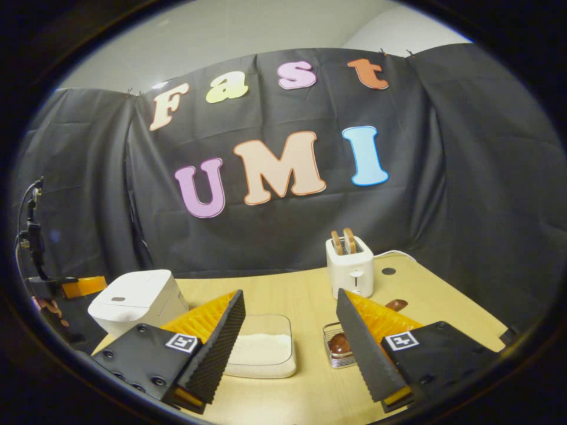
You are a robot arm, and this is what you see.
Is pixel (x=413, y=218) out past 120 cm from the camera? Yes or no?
No
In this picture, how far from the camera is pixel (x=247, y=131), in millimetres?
About 752 mm
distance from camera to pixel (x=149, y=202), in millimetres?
About 731 mm
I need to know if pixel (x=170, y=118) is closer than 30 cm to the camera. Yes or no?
No
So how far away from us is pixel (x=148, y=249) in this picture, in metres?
About 0.755 m
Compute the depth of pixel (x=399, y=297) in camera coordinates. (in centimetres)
About 42.2 cm
